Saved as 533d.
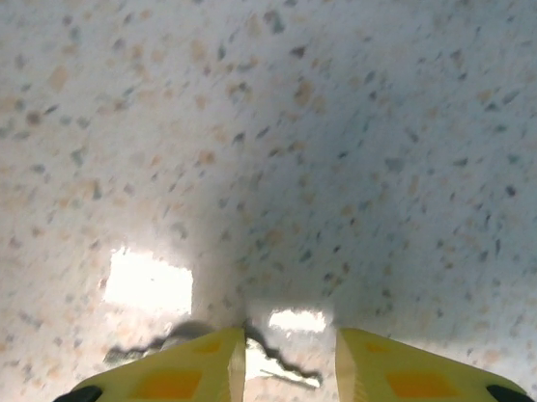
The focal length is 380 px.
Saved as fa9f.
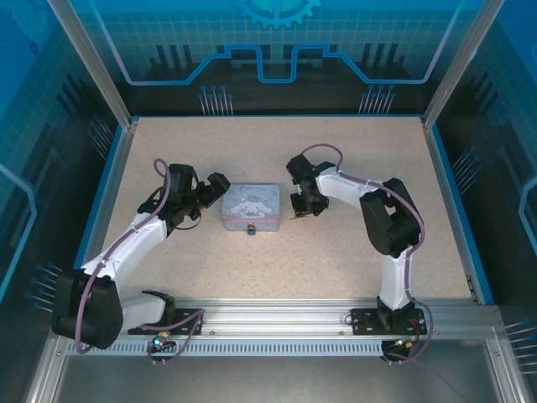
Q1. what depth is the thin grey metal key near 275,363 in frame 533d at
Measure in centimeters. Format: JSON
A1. {"result_cm": 10.2}

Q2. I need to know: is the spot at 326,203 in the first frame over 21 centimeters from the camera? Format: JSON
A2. {"result": false}

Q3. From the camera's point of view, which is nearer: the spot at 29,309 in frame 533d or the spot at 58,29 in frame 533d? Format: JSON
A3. {"result": "spot at 58,29 in frame 533d"}

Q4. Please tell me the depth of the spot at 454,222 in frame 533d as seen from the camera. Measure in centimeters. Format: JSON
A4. {"result_cm": 8.7}

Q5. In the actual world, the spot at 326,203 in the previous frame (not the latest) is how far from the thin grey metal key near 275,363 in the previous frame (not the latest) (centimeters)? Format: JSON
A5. {"result_cm": 4.7}

